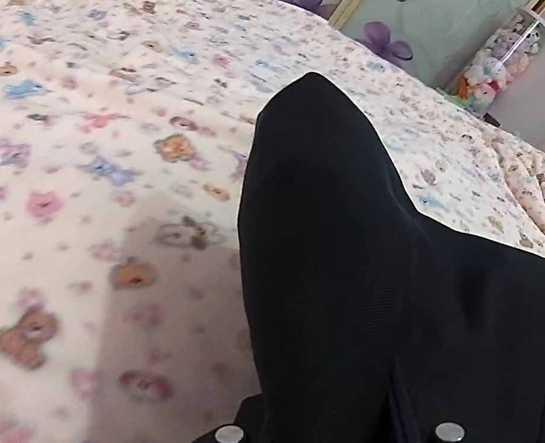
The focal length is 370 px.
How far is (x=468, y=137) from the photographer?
33.02 inches

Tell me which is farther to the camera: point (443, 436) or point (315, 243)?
point (315, 243)

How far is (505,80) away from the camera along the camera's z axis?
5.084 feet

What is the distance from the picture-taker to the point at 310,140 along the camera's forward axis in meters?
0.134

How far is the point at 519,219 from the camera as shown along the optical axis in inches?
24.66

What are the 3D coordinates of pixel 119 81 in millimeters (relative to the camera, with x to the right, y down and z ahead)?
(-159, -144, 332)

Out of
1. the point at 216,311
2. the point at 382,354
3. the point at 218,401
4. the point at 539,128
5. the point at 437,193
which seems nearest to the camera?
the point at 382,354

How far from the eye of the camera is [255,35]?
709mm

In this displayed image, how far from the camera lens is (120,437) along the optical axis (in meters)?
0.138

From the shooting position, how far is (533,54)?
4.722ft

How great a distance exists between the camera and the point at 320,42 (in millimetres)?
846

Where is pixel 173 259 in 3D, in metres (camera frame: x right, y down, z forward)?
(-0.063, 0.022, 0.226)

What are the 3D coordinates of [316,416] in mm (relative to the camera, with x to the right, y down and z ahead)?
(9, 46, 77)

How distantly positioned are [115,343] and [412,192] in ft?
1.298

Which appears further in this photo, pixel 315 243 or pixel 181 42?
pixel 181 42

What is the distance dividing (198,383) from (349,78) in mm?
740

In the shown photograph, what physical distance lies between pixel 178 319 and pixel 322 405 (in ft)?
0.447

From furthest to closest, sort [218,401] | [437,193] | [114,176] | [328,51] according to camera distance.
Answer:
[328,51] > [437,193] > [114,176] > [218,401]

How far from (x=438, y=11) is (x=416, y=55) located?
0.308 meters

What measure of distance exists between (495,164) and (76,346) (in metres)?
0.950

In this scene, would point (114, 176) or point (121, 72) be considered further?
point (121, 72)

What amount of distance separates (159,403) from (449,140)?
2.634 feet

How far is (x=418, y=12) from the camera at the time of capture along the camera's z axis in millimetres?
1654
